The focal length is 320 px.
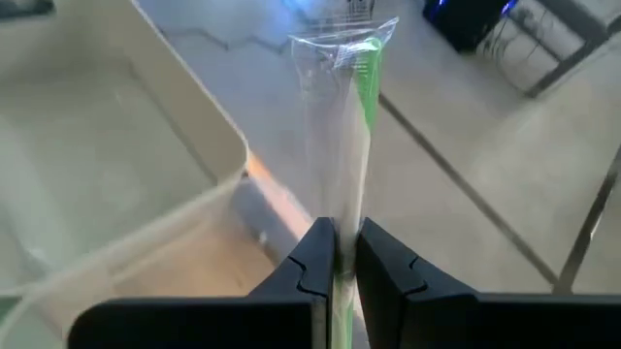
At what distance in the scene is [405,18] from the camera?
231.0 centimetres

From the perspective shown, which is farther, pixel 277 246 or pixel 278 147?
pixel 278 147

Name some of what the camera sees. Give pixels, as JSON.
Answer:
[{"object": "wrapped green toothbrush", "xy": [354, 115]}]

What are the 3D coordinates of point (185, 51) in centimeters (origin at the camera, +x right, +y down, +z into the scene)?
(-60.2, -56.3, 143.0)

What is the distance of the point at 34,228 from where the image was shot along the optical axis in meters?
0.201

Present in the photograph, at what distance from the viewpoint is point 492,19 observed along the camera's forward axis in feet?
6.982

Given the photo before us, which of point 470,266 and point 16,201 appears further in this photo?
point 470,266

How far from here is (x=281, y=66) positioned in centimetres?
160.7

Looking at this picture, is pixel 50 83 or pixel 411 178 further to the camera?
pixel 411 178

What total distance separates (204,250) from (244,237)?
0.029 metres

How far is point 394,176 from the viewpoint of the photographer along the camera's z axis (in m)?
1.505

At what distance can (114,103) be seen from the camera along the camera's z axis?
0.849ft

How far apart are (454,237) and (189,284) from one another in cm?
145.1

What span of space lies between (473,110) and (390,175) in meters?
0.956

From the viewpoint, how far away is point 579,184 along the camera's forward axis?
2.042 m

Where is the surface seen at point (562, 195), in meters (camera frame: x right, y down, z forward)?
(1.518, 0.130, 1.920)

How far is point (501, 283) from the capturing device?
1415mm

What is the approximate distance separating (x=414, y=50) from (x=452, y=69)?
1.008 ft
